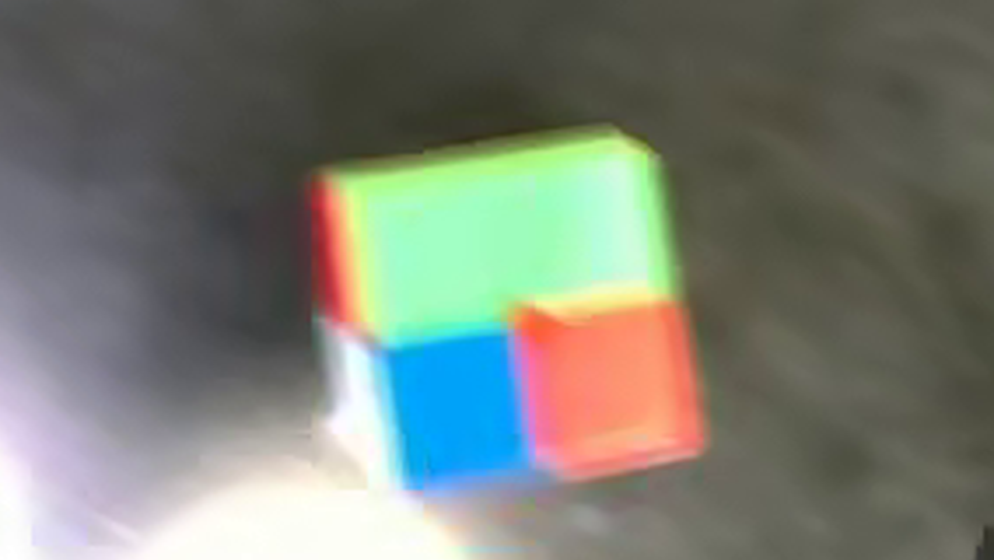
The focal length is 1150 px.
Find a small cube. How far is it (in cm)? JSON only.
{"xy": [509, 309], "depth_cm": 19.1}
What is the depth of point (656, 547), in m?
0.242
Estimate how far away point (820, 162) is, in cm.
25.0
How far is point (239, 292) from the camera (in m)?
0.229
